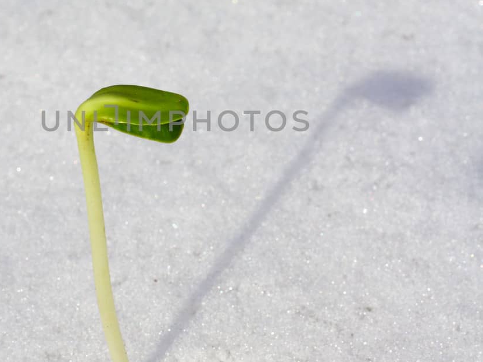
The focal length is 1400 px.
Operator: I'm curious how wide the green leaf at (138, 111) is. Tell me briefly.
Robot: 0.9 centimeters or so.
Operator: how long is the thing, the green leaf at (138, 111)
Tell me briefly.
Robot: Approximately 1.9 centimeters.
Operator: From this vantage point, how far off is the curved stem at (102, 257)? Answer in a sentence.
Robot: Its depth is about 29.1 centimeters.
